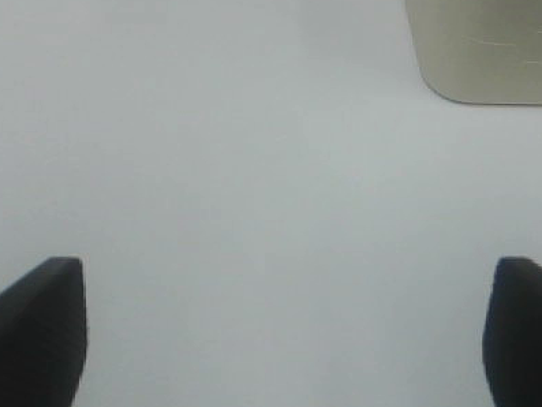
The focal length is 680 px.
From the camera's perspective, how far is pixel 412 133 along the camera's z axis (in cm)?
43.8

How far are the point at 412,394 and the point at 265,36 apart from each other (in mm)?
269

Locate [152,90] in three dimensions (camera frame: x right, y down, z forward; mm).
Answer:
(-79, -75, 450)

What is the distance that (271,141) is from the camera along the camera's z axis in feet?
1.409

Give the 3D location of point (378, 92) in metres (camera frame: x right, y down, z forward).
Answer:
(0.074, -0.076, 0.459)

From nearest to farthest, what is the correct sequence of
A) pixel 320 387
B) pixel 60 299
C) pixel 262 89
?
pixel 60 299 < pixel 320 387 < pixel 262 89

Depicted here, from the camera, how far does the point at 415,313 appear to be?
364mm

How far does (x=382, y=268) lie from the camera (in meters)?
0.379

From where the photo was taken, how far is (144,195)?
0.401 meters

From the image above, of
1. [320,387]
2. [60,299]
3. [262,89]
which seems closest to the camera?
[60,299]

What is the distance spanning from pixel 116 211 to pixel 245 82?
12.8cm

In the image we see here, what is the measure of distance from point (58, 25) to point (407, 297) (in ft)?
1.015

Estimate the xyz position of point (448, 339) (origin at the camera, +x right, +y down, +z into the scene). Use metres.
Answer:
(0.090, 0.069, 0.357)

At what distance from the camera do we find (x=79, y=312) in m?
0.118

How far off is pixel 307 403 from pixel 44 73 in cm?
27.6

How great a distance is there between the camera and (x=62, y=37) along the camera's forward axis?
478 mm

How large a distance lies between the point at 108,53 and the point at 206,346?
0.742 feet

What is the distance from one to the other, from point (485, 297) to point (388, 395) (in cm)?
7.8

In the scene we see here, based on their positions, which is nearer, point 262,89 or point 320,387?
point 320,387

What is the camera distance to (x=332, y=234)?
1.281 ft

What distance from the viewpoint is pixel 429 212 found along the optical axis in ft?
1.320

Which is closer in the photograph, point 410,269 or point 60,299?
point 60,299

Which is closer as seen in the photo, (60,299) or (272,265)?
(60,299)
